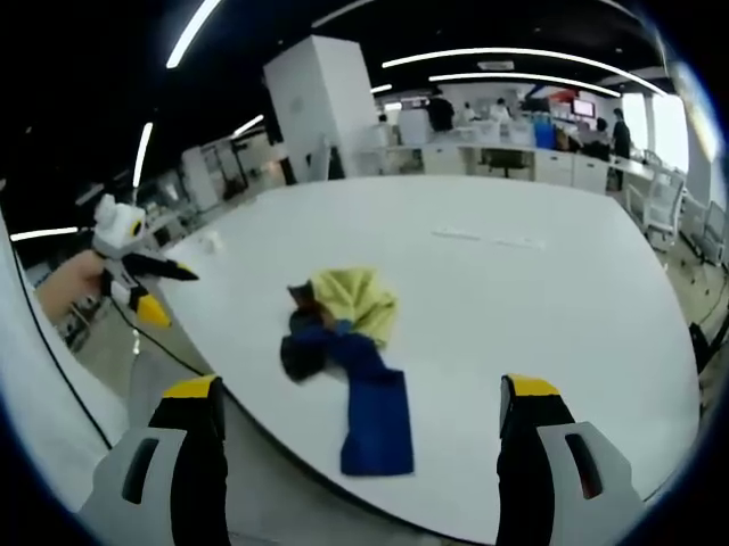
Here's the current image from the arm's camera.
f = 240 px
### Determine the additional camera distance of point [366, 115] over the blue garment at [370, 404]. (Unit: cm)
259.2

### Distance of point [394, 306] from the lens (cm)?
41.1

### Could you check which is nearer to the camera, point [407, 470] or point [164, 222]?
point [407, 470]

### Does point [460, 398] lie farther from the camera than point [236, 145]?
nope

